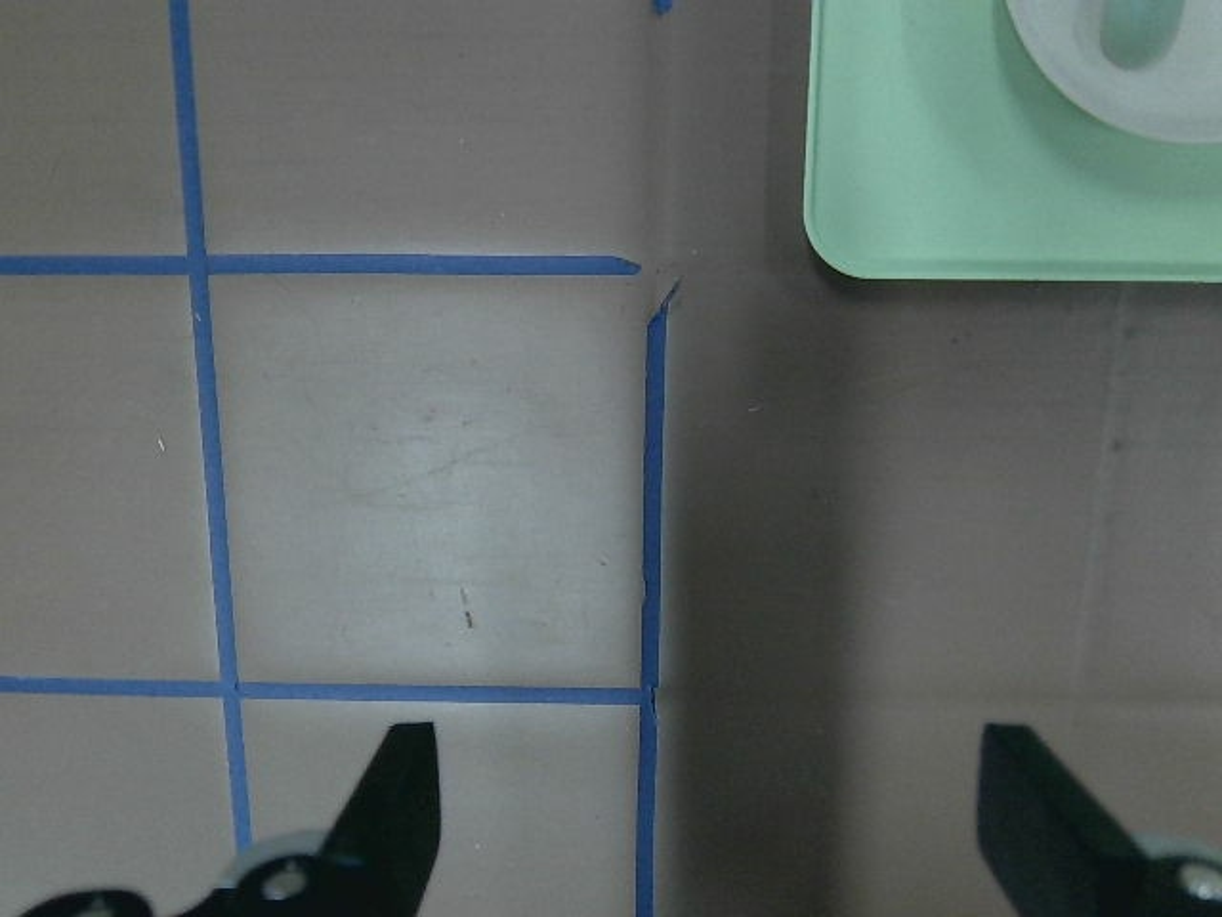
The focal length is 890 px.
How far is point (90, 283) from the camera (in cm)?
47.1
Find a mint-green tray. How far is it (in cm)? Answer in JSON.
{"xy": [951, 167], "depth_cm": 45.2}
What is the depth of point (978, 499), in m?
0.487
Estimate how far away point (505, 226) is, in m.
0.461
